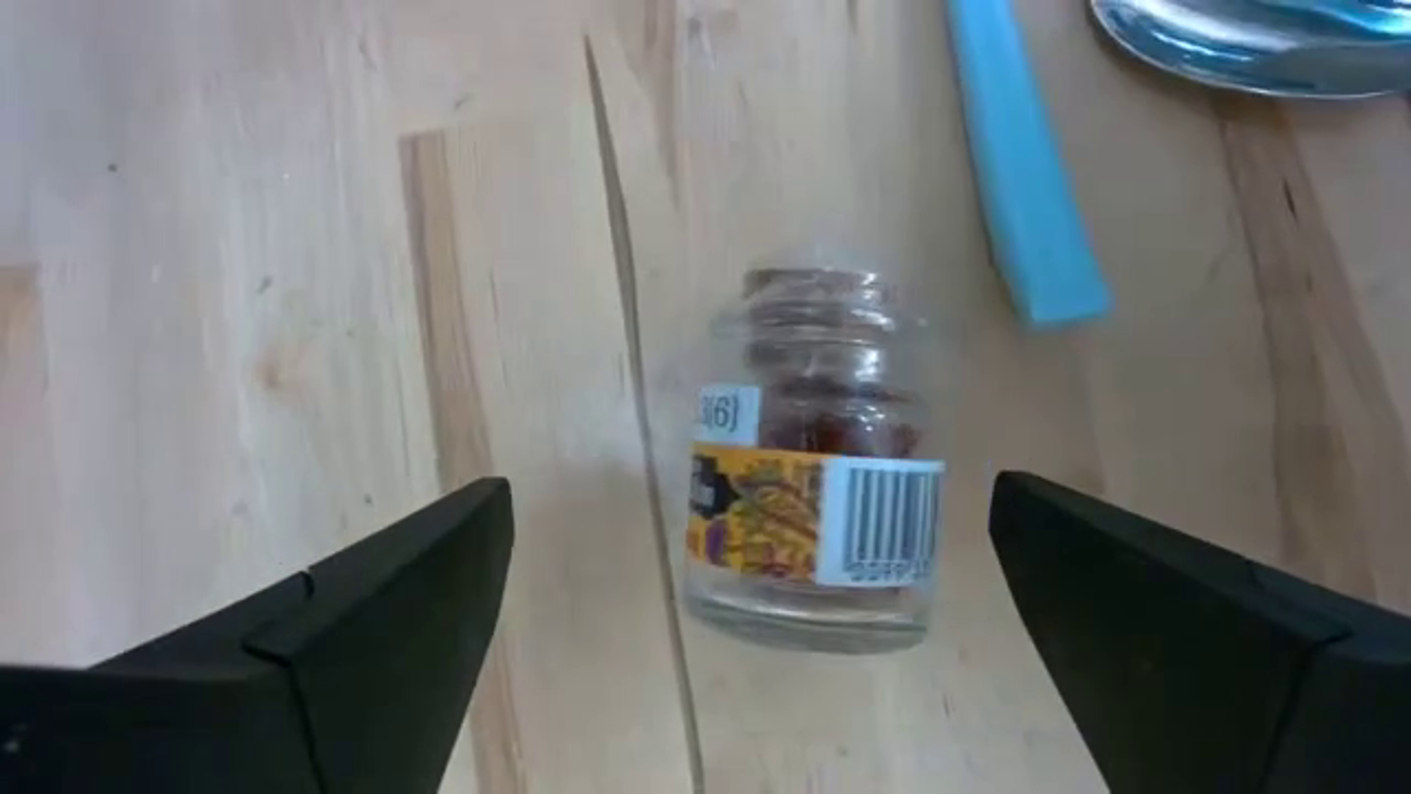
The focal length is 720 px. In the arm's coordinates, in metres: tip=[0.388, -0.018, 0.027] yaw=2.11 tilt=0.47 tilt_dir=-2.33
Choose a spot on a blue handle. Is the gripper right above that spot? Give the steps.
Blue handle: at (1061, 294)
Going straight down, the gripper lands at: (772, 514)
Gap right in the picture ≈ 0.050 m
Gap up in the picture ≈ 0.037 m
Picture right, in the arm's axes = (cos(yaw), sin(yaw)) = (cos(2.11), sin(2.11)) = (-0.513, 0.858)
Picture up, in the arm's axes = (-sin(yaw), cos(yaw)) = (-0.858, -0.513)
Move = gap right × picture right + gap up × picture up = 0.050 × (-0.513, 0.858) + 0.037 × (-0.858, -0.513) = (-0.057, 0.024) m
New position = tip + move = (0.388, -0.018) + (-0.057, 0.024) = (0.331, 0.006) m
Distance to move = √((-0.057)² + 0.024²) = 0.062 m
Lined up (within 0.02 m)? 0.062 ≥ 0.02, so no
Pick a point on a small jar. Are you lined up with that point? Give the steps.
Small jar: at (816, 492)
Going straight down, the gripper lands at: (772, 514)
Gap right in the picture ≈ 0.007 m
Gap up in the picture ≈ 0.003 m
Picture right, in the arm's axes = (cos(yaw), sin(yaw)) = (cos(2.11), sin(2.11)) = (-0.513, 0.858)
Picture up, in the arm's axes = (-sin(yaw), cos(yaw)) = (-0.858, -0.513)
Move = gap right × picture right + gap up × picture up = 0.007 × (-0.513, 0.858) + 0.003 × (-0.858, -0.513) = (-0.006, 0.004) m
New position = tip + move = (0.388, -0.018) + (-0.006, 0.004) = (0.382, -0.014) m
Distance to move = √((-0.006)² + 0.004²) = 0.007 m
Lined up (within 0.02 m)? 0.007 < 0.02, so yes
